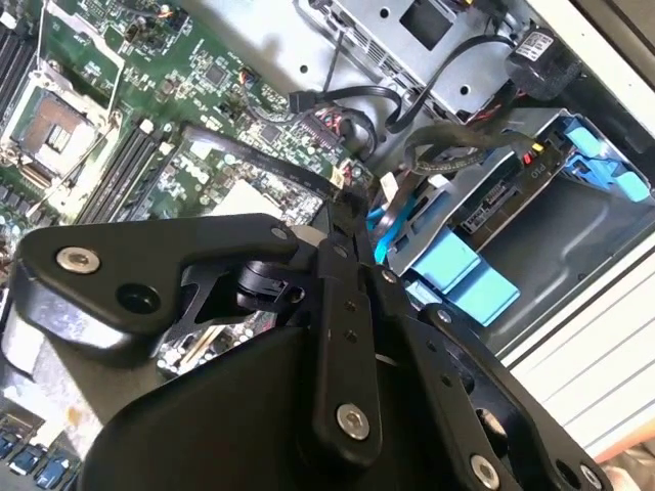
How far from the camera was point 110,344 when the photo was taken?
6.5 centimetres

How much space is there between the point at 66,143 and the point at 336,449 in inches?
14.09

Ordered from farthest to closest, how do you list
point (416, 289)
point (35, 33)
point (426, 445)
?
point (35, 33) > point (416, 289) > point (426, 445)

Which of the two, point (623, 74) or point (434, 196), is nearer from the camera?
point (623, 74)

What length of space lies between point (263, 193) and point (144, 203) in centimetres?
10.1

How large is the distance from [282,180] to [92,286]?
267mm

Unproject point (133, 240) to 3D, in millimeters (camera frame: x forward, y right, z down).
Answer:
(82, -39, -1)

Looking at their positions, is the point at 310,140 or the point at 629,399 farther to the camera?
the point at 629,399

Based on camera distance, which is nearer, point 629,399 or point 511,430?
point 511,430

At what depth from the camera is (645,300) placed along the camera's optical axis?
1.190 ft

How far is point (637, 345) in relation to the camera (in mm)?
378

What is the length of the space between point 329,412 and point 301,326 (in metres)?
0.033

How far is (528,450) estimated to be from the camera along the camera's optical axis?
3.28 inches

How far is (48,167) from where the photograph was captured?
13.04 inches

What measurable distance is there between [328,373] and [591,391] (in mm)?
438

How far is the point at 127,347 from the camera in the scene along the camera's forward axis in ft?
0.216

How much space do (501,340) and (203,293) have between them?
177mm

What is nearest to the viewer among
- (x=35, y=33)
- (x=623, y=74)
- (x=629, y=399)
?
(x=623, y=74)

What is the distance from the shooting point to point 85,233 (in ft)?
0.256

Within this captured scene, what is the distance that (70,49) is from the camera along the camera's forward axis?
303 mm

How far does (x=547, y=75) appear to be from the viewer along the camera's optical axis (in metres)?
0.184

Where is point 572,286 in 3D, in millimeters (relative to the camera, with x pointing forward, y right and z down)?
(202, 124, 21)

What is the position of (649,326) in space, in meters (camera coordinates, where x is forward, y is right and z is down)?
(0.371, 0.299, 0.076)
